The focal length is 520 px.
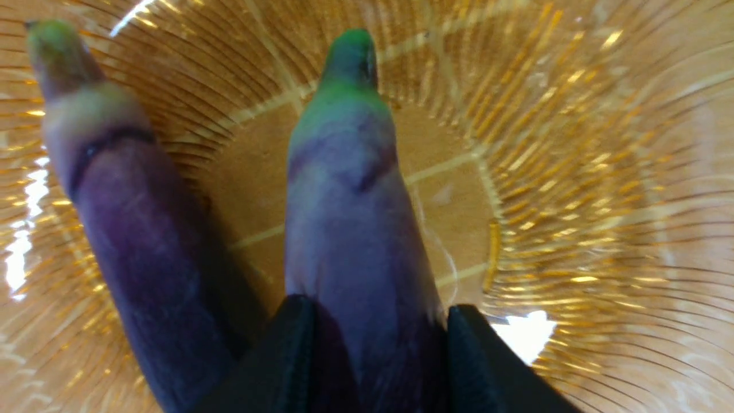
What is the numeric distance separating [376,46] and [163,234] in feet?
0.27

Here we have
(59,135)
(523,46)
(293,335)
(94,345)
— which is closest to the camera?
(293,335)

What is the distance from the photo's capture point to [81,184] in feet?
0.44

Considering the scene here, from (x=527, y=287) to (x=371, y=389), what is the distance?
101 mm

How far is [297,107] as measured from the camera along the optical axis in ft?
0.55

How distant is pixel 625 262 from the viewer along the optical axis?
0.571ft

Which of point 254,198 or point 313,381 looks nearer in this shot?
point 313,381

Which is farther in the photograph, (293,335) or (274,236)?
(274,236)

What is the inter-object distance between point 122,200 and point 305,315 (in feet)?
0.21

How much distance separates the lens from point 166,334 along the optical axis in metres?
0.14

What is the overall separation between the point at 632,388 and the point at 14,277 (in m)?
0.21

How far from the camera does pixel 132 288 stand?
0.457ft

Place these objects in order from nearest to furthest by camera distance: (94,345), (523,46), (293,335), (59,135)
(293,335)
(59,135)
(523,46)
(94,345)

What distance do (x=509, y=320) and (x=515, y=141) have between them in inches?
2.57

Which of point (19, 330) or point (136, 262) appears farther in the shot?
point (19, 330)

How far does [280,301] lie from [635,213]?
123 millimetres

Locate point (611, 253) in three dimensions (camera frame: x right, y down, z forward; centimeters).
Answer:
(8.1, 1.4, 17.5)

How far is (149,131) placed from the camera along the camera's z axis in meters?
0.15

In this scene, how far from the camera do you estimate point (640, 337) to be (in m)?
0.18

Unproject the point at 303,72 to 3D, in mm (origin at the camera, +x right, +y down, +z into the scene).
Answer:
(-21, -44, 163)

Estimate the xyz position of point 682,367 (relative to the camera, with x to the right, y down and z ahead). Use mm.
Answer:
(111, 55, 184)

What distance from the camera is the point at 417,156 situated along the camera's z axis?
17.2 cm

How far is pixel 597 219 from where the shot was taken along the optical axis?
0.17 m
